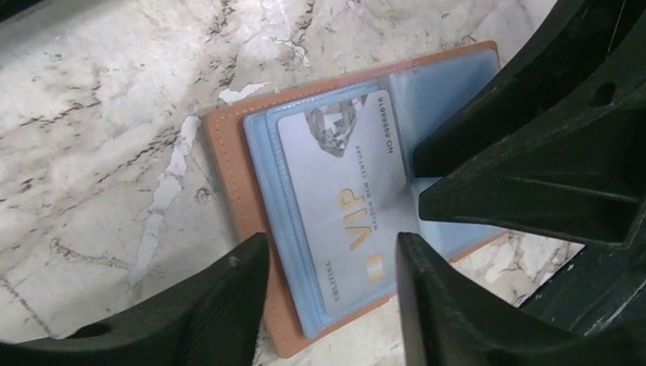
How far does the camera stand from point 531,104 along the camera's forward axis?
0.630ft

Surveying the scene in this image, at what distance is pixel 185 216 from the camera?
6.93 inches

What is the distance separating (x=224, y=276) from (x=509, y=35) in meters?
0.22

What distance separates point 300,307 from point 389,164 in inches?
2.83

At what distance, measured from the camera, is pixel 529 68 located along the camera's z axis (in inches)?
7.22

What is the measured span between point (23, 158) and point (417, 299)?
128 millimetres

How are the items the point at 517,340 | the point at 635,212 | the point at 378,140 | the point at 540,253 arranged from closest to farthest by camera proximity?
the point at 517,340 → the point at 635,212 → the point at 378,140 → the point at 540,253

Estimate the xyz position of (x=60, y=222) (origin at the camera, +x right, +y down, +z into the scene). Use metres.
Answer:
(-0.085, 0.013, 0.157)

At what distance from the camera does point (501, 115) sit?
7.70 inches

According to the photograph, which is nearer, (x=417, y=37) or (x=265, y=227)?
(x=265, y=227)

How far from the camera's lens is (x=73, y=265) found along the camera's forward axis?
0.16m

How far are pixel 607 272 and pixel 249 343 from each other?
0.988ft

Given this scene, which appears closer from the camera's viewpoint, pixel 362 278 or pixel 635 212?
pixel 635 212

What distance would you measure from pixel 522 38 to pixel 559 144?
0.12m

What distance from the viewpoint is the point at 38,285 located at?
15.6 centimetres

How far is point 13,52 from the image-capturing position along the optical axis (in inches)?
5.80

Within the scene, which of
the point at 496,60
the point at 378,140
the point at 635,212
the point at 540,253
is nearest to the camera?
the point at 635,212

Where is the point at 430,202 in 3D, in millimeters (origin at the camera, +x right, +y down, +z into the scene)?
(43, 8, 186)

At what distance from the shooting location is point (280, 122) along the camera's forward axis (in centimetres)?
18.1

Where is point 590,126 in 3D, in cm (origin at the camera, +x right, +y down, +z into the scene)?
(9.3, -2.0, 15.7)

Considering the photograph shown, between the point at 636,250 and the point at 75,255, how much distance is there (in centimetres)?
36.6

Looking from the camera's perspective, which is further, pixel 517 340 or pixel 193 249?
pixel 193 249

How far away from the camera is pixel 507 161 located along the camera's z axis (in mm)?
170
